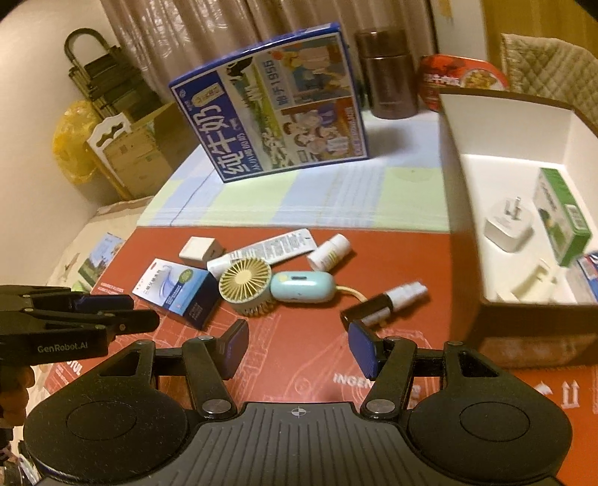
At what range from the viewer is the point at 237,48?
1229mm

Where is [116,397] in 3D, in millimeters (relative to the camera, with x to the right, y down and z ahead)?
(-44, 34, 52)

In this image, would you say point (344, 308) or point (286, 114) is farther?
point (286, 114)

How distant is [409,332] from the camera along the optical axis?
9.56 inches

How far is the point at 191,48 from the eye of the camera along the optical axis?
1245 mm

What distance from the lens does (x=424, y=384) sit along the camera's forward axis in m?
0.203

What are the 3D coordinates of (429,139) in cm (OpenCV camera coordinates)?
(23.4, -21.0, 42.3)

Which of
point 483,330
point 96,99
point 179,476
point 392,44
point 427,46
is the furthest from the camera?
point 96,99

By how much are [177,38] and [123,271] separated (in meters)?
1.600

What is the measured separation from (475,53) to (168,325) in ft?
2.931

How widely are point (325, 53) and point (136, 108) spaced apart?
182.3 centimetres

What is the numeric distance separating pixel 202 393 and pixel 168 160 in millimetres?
1304

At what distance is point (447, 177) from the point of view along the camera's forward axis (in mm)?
291

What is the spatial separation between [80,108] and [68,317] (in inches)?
67.26

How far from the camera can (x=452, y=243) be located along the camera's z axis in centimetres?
26.4

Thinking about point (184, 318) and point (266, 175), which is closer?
point (184, 318)

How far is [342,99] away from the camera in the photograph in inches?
13.84

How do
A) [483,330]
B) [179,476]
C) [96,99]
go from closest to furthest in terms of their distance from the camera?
[179,476] → [483,330] → [96,99]

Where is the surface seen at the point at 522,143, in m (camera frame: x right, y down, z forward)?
(0.352, -0.179, 0.304)

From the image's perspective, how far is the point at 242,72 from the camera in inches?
13.09

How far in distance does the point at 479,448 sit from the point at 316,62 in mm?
408

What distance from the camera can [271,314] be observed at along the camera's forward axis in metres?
0.303

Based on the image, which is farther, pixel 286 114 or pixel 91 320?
pixel 286 114
